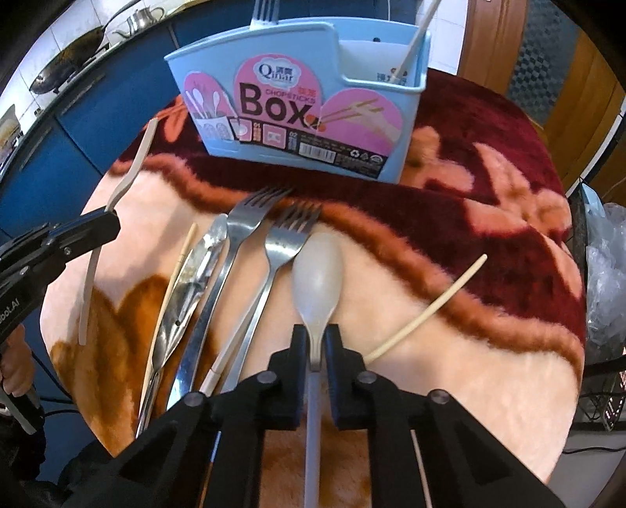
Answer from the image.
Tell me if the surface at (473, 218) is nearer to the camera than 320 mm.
Yes.
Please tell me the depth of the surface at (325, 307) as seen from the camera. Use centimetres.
It's roughly 12.0 cm from the lens.
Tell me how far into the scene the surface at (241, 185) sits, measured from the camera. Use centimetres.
Approximately 17.2 cm.
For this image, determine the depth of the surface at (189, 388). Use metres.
About 0.113 m from the camera.
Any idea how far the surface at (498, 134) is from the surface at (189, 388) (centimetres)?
Estimated: 36.8 cm.
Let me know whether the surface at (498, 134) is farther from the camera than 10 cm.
Yes.
